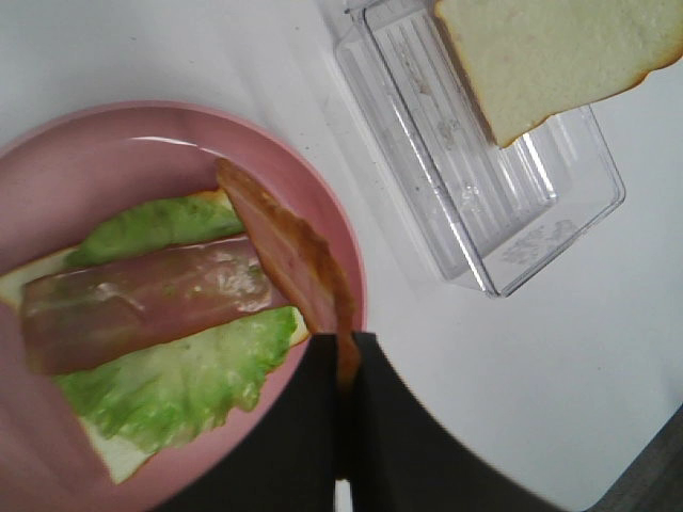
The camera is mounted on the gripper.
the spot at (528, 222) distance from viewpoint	39.0 centimetres
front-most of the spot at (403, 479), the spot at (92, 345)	the spot at (403, 479)
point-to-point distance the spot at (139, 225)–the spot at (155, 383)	7.4 centimetres
